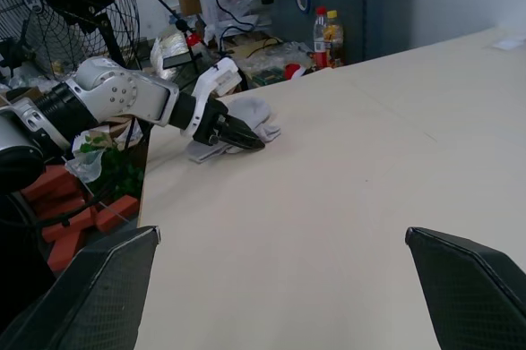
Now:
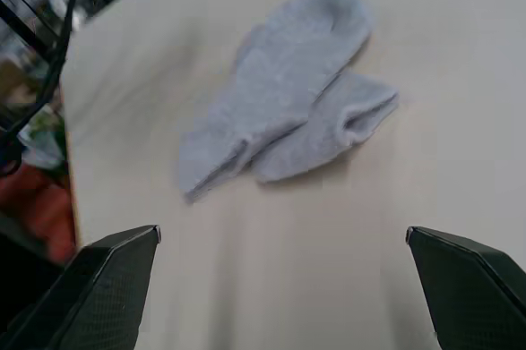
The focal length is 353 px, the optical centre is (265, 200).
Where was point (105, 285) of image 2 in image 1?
on the gripper
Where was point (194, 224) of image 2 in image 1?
[237, 340]
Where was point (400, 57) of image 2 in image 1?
hidden
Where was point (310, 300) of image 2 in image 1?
out of view
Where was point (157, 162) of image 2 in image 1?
[220, 272]
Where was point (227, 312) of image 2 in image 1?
out of view
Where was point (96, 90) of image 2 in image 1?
[185, 181]
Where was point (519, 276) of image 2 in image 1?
on the gripper
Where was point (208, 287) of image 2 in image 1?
out of view
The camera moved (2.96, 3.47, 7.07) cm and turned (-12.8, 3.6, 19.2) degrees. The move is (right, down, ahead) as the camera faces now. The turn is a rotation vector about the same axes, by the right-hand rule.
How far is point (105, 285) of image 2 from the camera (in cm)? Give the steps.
Match in image 1: it moves with the camera, so can't triangulate
Estimated depth ≈ 6.8 cm
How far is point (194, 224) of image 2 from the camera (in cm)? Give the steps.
Match in image 1: (237, 340)
Lens distortion: small
Corrected for the turn = (237, 340) rotated by (12.8, -3.6, -19.2) degrees = (250, 261)
Parallax in x = 250 - 194 = 56 px
Pixels from centre = 250 - 265 = -15 px
Depth = (focal length * move right - pixels from centre * move ahead) / parallax = (353 * 2.96 - (-15) * 7.07) / 56 = (1044.88 - (-106.05)) / 56 = 1150.93 / 56 = 20.6 cm
